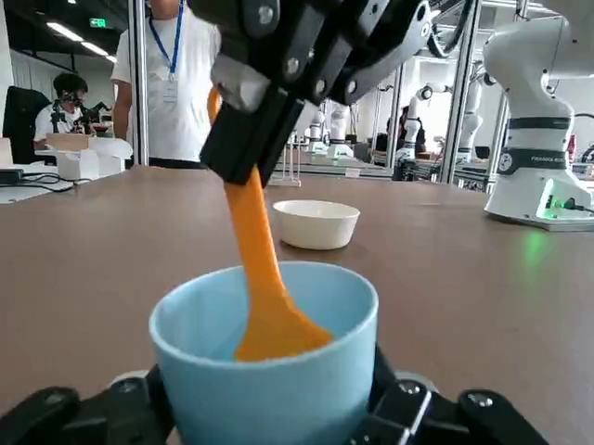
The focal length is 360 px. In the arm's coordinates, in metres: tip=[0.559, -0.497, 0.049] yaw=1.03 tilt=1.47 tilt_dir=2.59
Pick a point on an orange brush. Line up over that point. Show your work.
Orange brush: at (261, 270)
Spot straight below the gripper: (279, 344)
Error right in the image ≈ -0.007 m
Error up in the image ≈ -0.017 m (measured parallel to the ground, though from here the point appears above the landing spot)
Image right, in the arm's axes = (cos(yaw), sin(yaw)) = (cos(1.03), sin(1.03)) = (0.515, 0.857)
Image up, in the arm's axes = (-sin(yaw), cos(yaw)) = (-0.857, 0.515)
Move = error right · image right + error up · image up = -0.007 · (0.515, 0.857) + (-0.017) · (-0.857, 0.515) = (0.011, -0.015) m
Target = tip + move = (0.559, -0.497) + (0.011, -0.015) = (0.570, -0.512) m
Distance to move = √(0.011² + (-0.015)²) = 0.019 m
Already lined up (within 0.02 m)? 0.019 < 0.02, so yes
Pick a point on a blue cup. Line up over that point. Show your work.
Blue cup: at (264, 372)
Spot straight below the gripper: (279, 344)
Error right in the image ≈ -0.001 m
Error up in the image ≈ -0.067 m
Image right, in the arm's axes = (cos(yaw), sin(yaw)) = (cos(1.03), sin(1.03)) = (0.515, 0.857)
Image up, in the arm's axes = (-sin(yaw), cos(yaw)) = (-0.857, 0.515)
Move = error right · image right + error up · image up = -0.001 · (0.515, 0.857) + (-0.067) · (-0.857, 0.515) = (0.057, -0.035) m
Target = tip + move = (0.559, -0.497) + (0.057, -0.035) = (0.616, -0.532) m
Distance to move = √(0.057² + (-0.035)²) = 0.067 m
Already lined up (within 0.02 m)? 0.067 ≥ 0.02, so no
